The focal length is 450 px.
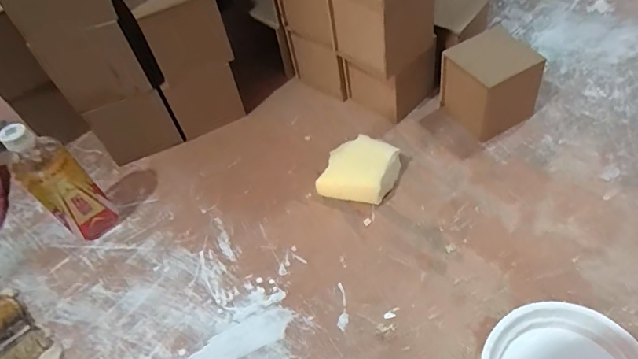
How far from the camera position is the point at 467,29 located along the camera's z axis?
0.727 metres

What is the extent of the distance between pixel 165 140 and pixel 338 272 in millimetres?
387

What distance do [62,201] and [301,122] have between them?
0.364 m

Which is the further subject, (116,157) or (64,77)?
(116,157)

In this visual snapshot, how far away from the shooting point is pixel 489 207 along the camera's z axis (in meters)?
0.618

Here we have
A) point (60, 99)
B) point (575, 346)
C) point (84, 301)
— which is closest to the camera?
point (575, 346)

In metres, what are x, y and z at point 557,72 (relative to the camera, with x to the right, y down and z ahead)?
(0.425, -0.189, 0.773)

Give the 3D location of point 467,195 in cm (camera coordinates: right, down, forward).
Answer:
(21.8, 2.4, 63.7)

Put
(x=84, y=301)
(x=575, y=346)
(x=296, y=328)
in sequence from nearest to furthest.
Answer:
(x=575, y=346) → (x=296, y=328) → (x=84, y=301)

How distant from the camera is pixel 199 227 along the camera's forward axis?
2.214 feet

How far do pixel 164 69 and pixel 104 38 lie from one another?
0.084 metres

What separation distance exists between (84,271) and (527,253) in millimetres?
601

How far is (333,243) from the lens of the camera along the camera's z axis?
0.617 metres

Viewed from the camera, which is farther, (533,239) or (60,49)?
(60,49)

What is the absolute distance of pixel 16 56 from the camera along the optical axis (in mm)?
688

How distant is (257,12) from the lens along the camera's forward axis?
2.644 feet

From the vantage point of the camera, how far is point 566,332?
17.37 inches

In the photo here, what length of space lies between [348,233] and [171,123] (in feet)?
1.132

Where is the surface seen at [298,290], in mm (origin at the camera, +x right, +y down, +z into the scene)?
(-25, 144, 584)

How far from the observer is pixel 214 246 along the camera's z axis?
64.7cm

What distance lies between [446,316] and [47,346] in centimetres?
48.8

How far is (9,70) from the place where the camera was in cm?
70.9
